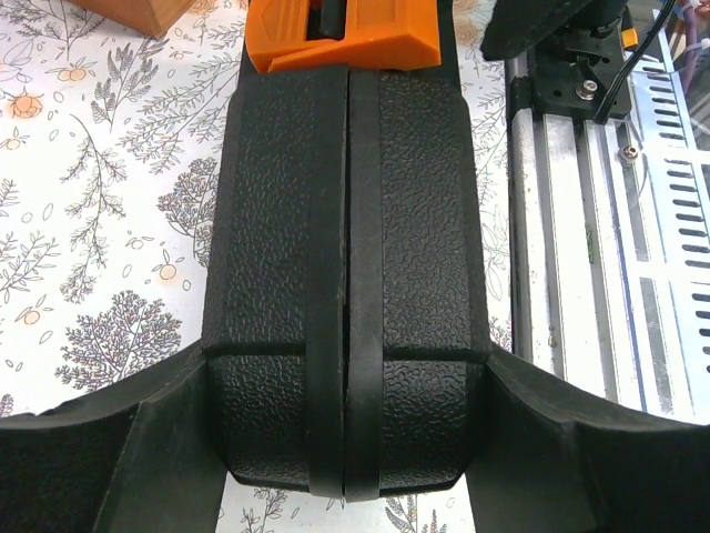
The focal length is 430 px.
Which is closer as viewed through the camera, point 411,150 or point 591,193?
point 411,150

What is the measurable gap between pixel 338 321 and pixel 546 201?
0.236 meters

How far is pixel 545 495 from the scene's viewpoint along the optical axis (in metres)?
0.069

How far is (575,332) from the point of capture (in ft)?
0.811

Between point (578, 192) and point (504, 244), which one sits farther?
point (578, 192)

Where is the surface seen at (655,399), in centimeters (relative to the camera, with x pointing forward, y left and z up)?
(23.4, -16.3, -7.0)

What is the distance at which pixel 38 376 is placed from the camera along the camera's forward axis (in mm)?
216

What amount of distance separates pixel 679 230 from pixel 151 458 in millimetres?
323

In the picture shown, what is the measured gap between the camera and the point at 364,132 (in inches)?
4.14

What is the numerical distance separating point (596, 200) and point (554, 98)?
0.261 ft

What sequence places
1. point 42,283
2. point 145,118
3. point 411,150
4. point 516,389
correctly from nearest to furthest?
1. point 516,389
2. point 411,150
3. point 42,283
4. point 145,118

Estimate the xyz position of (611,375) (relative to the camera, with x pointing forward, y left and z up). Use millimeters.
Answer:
(239, -142, -58)

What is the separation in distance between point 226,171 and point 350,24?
4.9 cm

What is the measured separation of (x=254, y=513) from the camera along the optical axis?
20.1cm

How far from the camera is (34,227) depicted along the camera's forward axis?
0.246 metres

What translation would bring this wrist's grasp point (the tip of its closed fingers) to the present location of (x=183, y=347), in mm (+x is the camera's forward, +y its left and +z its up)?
(78, 88, -21)

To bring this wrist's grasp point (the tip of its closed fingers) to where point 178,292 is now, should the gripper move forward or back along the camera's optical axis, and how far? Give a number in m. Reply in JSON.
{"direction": "forward", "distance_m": 0.089}

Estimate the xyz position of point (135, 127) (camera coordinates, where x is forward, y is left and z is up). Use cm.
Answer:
(27.6, 14.3, 9.3)

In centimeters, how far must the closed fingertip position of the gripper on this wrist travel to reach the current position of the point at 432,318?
6.0

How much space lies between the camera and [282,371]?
9.0 cm

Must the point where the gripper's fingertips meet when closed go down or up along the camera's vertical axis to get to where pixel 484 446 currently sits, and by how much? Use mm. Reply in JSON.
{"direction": "down", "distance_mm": 22}

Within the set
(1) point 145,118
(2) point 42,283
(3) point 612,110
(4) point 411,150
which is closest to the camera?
(4) point 411,150

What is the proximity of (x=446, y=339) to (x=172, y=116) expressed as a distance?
0.263 m

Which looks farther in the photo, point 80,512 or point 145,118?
point 145,118

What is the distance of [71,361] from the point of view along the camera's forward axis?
220mm

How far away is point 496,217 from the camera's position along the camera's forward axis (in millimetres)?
270

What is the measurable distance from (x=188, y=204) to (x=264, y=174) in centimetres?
17.5
